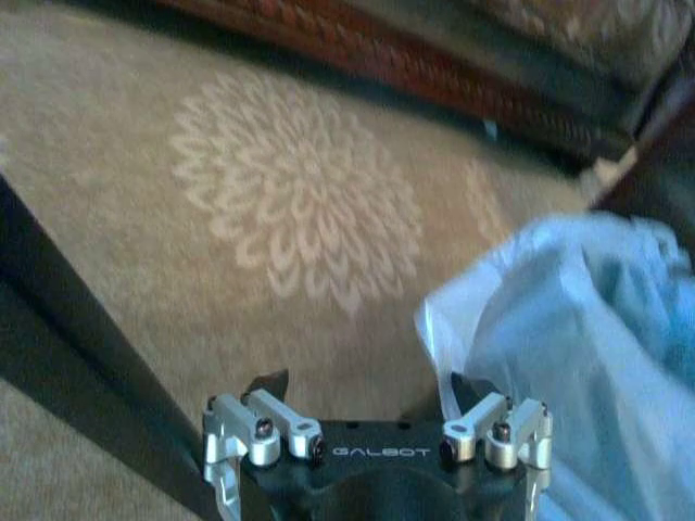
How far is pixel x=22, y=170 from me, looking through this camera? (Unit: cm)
Close to 39.3 cm.
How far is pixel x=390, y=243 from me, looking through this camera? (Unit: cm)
Maybe 61.6 cm.
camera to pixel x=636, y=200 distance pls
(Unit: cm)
Somewhere near 60.0 cm.
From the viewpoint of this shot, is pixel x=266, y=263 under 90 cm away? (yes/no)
Yes.
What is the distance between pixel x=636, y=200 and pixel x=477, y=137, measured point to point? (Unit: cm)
Straight line: 50.8 cm.
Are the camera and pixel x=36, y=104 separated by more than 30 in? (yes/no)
No.
